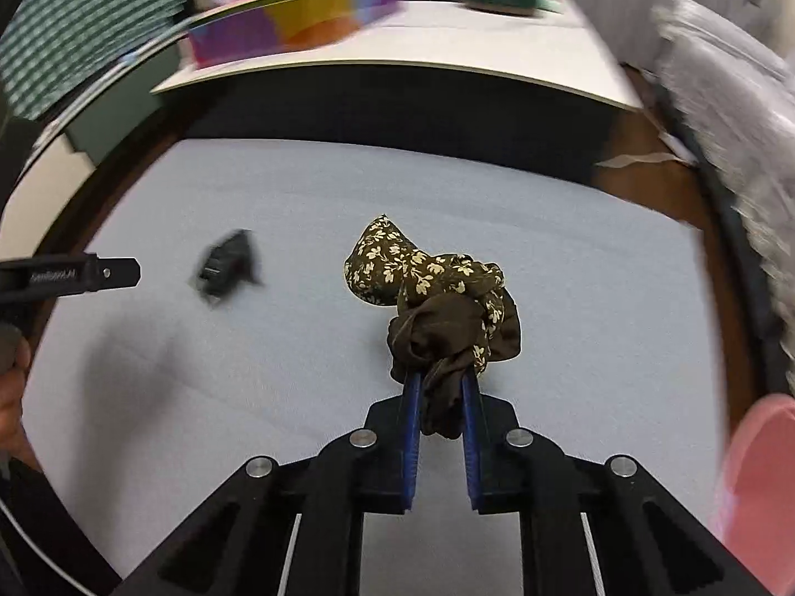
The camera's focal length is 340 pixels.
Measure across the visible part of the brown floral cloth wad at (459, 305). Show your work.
Real size ≈ 5.3 cm
Endpoints: (387, 341), (503, 285)
Size in pixels = √((503 − 387)² + (341 − 285)²) = 129 px
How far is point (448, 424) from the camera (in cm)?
11.1
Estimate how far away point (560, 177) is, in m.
0.30
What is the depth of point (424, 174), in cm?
29.9
